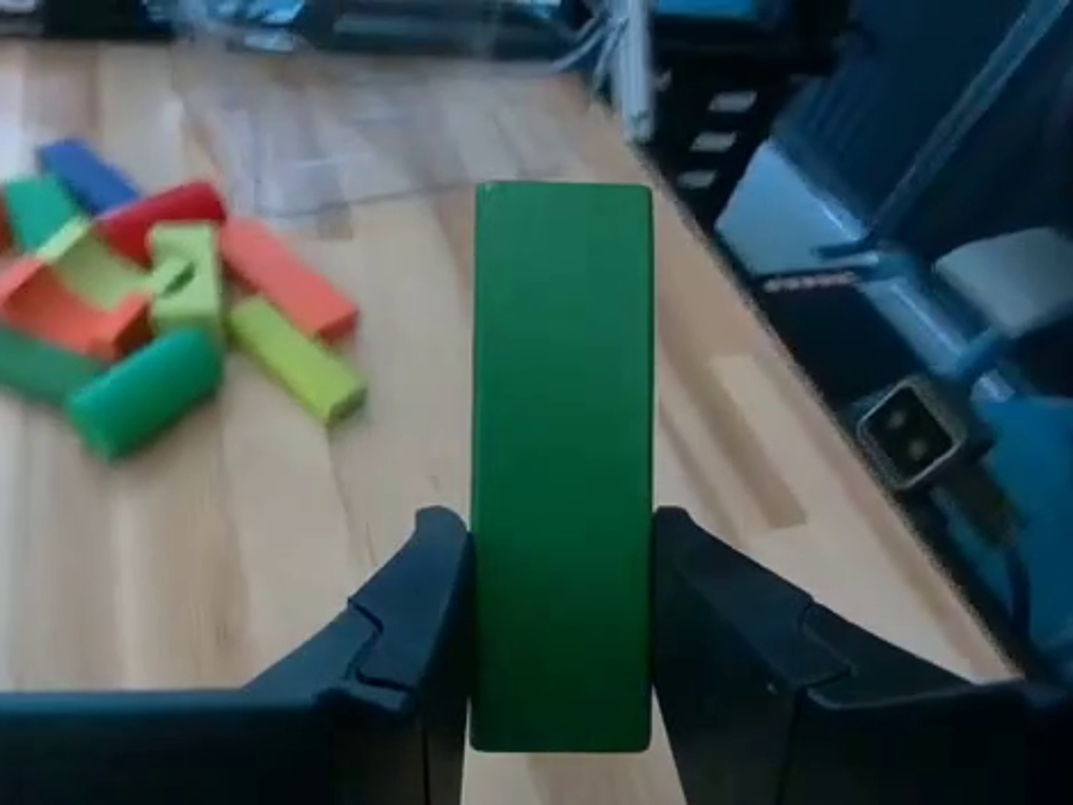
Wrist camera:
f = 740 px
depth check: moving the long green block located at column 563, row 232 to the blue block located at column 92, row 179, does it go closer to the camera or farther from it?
Farther.
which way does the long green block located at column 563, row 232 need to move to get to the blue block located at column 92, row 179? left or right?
Left.
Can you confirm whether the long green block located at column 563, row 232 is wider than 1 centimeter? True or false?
True.
